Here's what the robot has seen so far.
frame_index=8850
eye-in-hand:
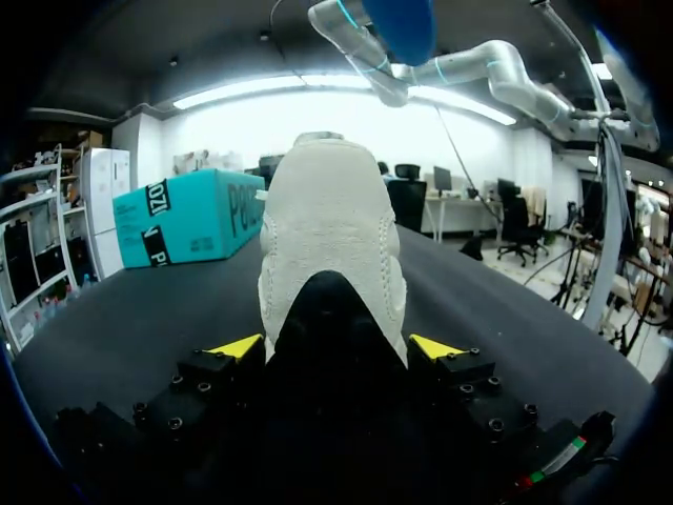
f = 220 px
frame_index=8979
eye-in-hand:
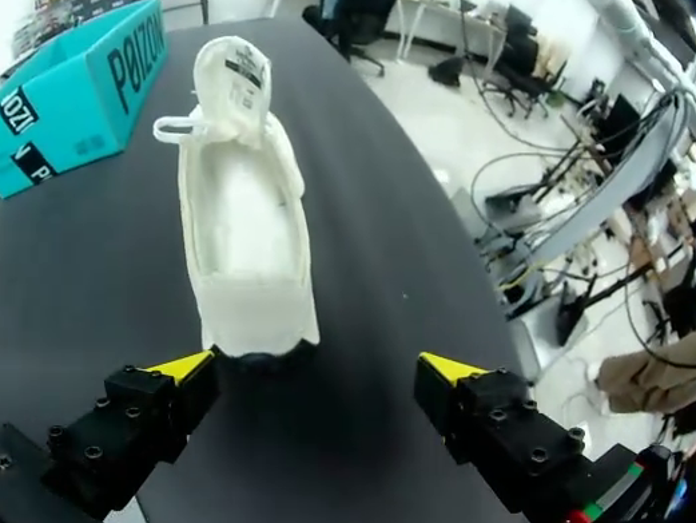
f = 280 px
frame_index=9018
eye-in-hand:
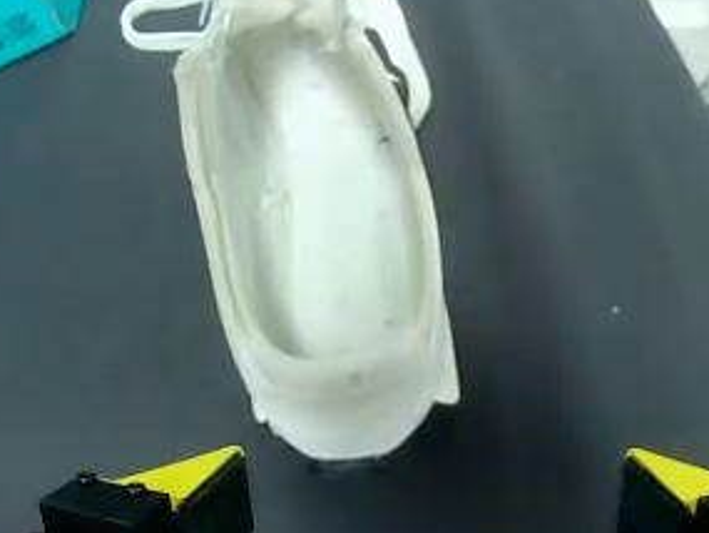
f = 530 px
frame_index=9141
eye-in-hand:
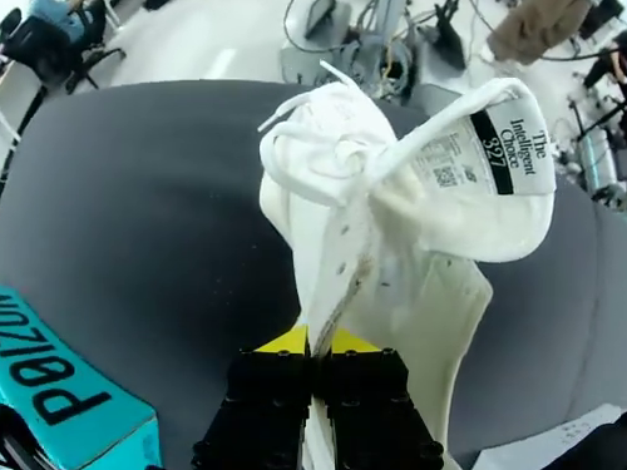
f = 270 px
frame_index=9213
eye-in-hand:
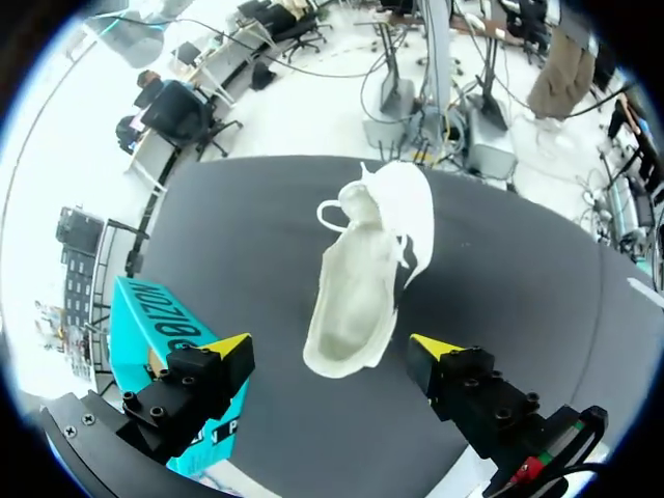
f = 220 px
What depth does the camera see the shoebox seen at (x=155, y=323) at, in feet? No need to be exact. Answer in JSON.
{"answer_ft": 1}
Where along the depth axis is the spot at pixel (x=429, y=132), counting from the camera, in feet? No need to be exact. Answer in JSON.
{"answer_ft": 3}
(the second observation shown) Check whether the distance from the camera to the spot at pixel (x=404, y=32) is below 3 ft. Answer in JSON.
{"answer": false}
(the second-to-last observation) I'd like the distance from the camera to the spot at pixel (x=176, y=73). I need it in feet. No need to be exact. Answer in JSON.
{"answer_ft": 4}
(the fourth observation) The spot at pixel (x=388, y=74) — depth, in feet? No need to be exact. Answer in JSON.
{"answer_ft": 3}
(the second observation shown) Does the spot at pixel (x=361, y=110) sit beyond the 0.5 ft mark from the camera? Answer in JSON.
{"answer": true}
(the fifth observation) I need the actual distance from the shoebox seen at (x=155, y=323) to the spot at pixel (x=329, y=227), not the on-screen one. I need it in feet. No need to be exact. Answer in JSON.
{"answer_ft": 1}
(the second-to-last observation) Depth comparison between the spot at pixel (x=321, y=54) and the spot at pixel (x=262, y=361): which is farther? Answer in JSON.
{"answer": "spot at pixel (x=321, y=54)"}
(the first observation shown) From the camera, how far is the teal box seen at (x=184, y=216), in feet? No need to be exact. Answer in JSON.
{"answer_ft": 1}
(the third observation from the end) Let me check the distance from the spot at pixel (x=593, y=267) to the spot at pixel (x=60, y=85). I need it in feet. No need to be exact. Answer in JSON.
{"answer_ft": 1}
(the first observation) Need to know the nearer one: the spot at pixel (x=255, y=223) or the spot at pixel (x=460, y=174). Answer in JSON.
{"answer": "spot at pixel (x=255, y=223)"}
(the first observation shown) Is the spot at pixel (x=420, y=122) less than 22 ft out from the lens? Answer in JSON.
{"answer": true}
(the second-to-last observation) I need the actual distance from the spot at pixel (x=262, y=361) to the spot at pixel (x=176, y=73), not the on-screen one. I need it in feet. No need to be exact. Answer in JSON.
{"answer_ft": 6}
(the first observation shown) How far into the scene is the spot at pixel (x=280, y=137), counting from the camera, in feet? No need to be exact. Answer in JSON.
{"answer_ft": 9}
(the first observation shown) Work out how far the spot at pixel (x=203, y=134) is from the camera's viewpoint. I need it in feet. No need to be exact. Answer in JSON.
{"answer_ft": 9}
